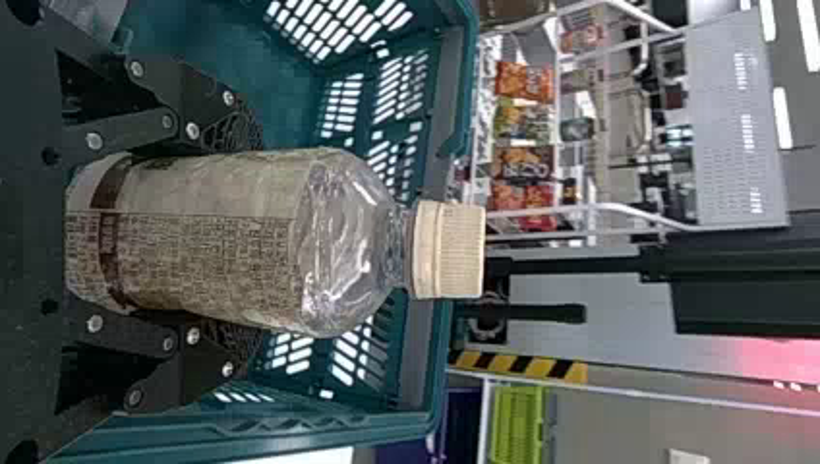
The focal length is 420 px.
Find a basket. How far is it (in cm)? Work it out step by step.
Pixel: (519, 403)
Opposite edges: (494, 423), (542, 427)
Size in pixels = √((542 − 494)² + (427 − 423)²) = 48 px
Actual size ≈ 19.2 cm
Distance = focal length × actual size ÷ size in pixels = 420 × 19.2 ÷ 48 = 168.0 cm
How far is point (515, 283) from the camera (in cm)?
223.9
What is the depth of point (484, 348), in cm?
221.0
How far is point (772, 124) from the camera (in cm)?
117.5
